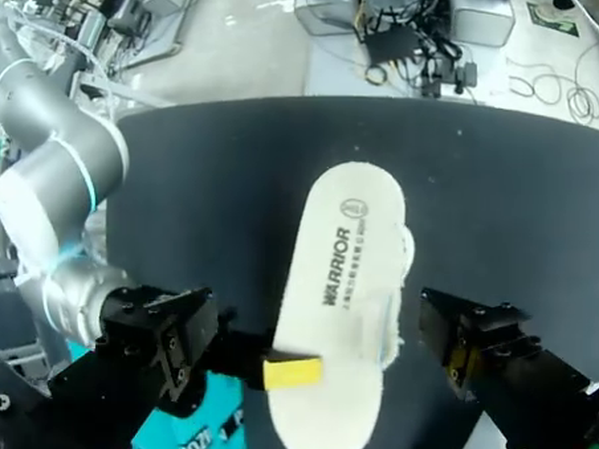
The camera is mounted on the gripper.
the spot at (330, 301) camera distance ... 18 cm.
the spot at (146, 37) depth from viewpoint ... 146 cm.
farther item, the spot at (206, 327) vs the spot at (358, 122) ... The spot at (358, 122).
the spot at (114, 201) vs the spot at (253, 12) nearer camera ... The spot at (114, 201).
depth reading for the spot at (259, 123) ... 37 cm.
real distance the spot at (114, 201) to the spot at (330, 301) ... 57 cm.
